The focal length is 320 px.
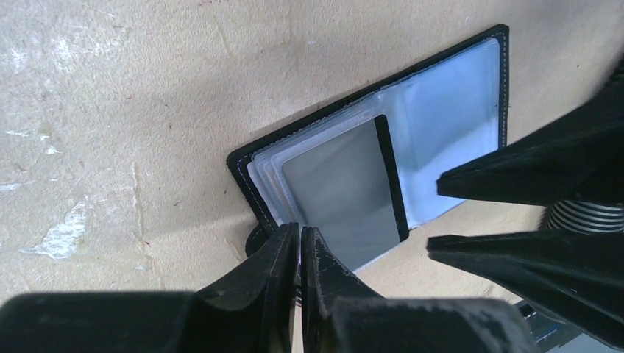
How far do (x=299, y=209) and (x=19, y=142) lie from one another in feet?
0.365

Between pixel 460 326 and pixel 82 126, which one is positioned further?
pixel 82 126

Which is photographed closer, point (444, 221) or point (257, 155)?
point (257, 155)

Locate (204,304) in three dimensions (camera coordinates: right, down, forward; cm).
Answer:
(-1.2, 1.3, 3.3)

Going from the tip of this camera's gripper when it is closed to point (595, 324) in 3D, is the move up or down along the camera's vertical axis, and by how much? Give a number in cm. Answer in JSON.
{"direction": "down", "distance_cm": 3.3}

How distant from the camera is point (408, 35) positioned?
0.150 meters

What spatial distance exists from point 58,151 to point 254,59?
8.1 cm

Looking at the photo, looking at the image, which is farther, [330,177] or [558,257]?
[330,177]

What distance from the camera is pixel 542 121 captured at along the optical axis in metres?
0.216

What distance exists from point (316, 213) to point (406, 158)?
0.059 m

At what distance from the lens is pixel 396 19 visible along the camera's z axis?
0.144 m

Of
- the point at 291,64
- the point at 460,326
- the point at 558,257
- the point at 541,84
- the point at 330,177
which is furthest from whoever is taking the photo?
the point at 541,84

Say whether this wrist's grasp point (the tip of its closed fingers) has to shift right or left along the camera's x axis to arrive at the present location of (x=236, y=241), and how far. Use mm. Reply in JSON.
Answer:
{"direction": "left", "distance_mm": 34}

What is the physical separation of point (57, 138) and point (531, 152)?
0.602ft

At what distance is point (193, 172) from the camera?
0.460 feet

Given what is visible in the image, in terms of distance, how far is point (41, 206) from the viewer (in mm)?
123

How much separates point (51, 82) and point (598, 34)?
289 mm

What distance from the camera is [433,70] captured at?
0.159m

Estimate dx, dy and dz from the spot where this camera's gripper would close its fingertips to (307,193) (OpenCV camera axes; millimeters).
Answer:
(3, -17, 8)

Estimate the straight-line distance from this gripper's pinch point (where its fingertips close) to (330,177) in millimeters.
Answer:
30

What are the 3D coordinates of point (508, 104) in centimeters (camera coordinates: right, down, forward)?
(11.8, -4.5, 19.3)

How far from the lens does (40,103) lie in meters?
0.108

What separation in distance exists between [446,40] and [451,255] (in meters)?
0.105

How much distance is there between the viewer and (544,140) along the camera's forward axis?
0.413ft

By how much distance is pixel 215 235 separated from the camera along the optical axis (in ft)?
0.521

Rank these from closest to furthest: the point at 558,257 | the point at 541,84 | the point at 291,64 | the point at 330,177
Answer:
the point at 558,257 → the point at 291,64 → the point at 330,177 → the point at 541,84

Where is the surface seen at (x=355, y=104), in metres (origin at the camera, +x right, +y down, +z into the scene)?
(0.019, -0.035, 0.151)
